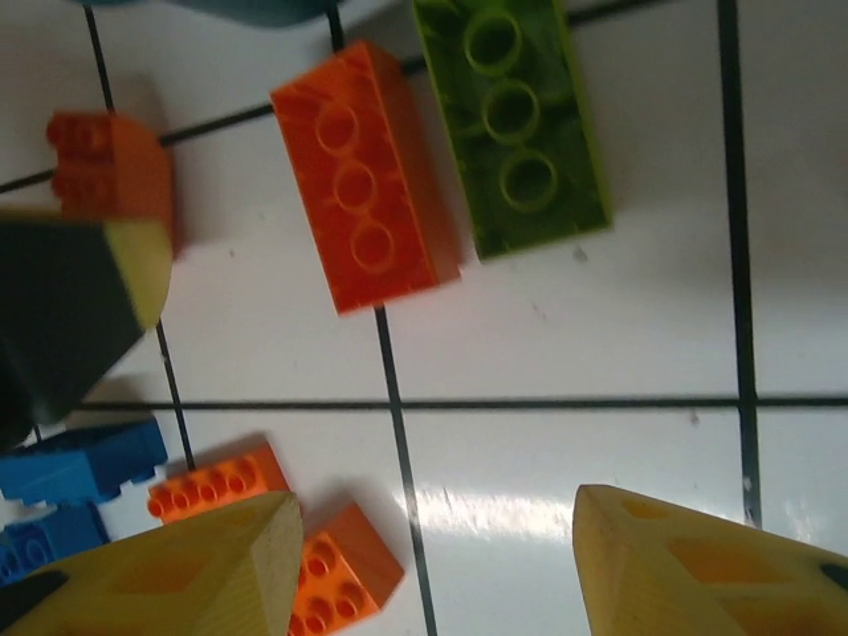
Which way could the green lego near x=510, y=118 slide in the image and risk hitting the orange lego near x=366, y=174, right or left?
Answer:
left
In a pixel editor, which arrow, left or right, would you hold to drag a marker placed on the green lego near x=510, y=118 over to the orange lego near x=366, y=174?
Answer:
left
